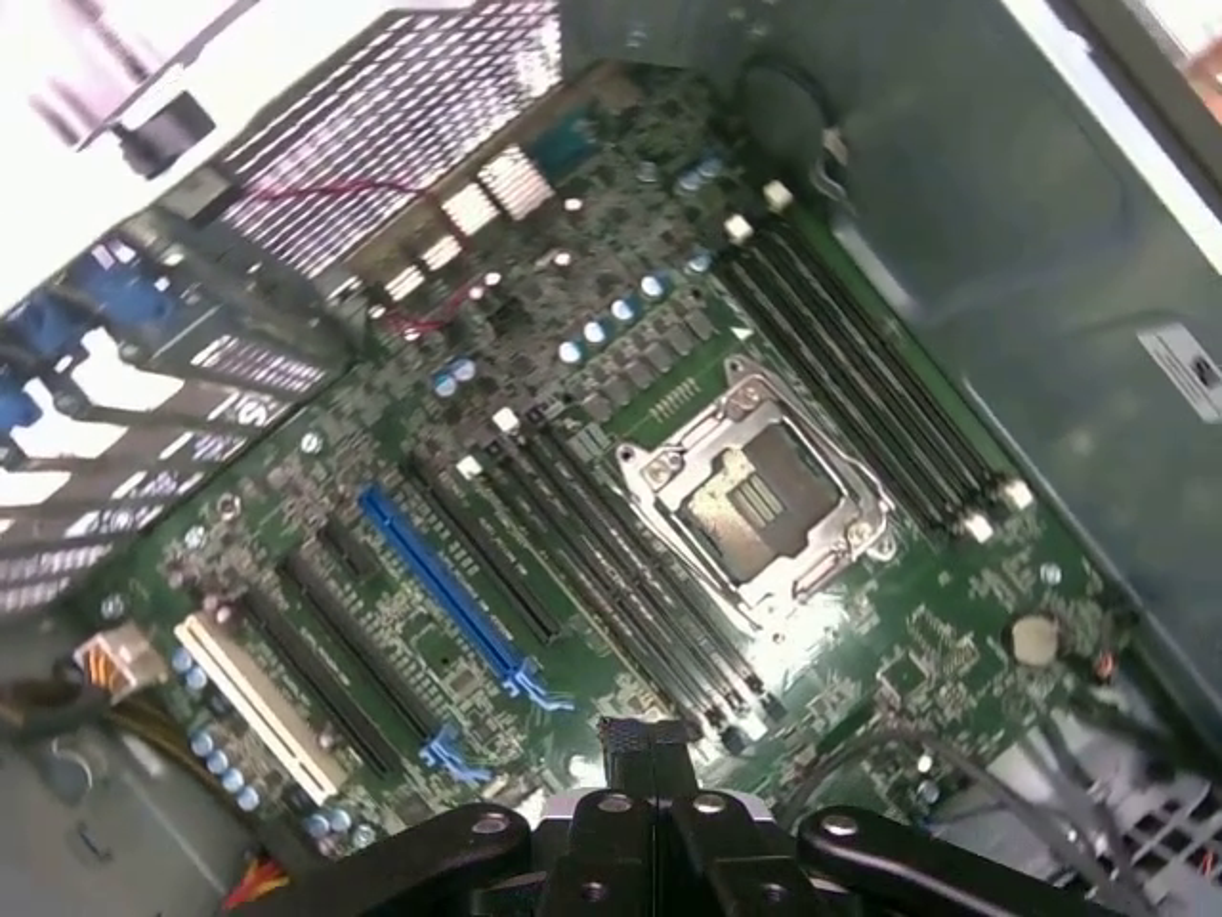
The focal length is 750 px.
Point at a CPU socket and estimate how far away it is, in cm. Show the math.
Pixel: (753, 495)
Edge pixels: (688, 425), (833, 574)
Span in pixels = √((833 - 688)² + (574 - 425)²) = 208 px
Real span ≈ 8.3 cm
Depth = focal length × real span / span in pixels = 750 × 8.3 / 208 = 29.9 cm
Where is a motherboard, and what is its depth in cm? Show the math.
Pixel: (634, 463)
Edge pixels: (294, 826), (904, 329)
Span in pixels = √((904 - 294)² + (826 - 329)²) = 787 px
Real span ≈ 31.3 cm
Depth = focal length × real span / span in pixels = 750 × 31.3 / 787 = 29.8 cm
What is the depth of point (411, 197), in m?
0.261
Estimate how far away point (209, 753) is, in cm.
28.8
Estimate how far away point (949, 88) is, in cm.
20.2
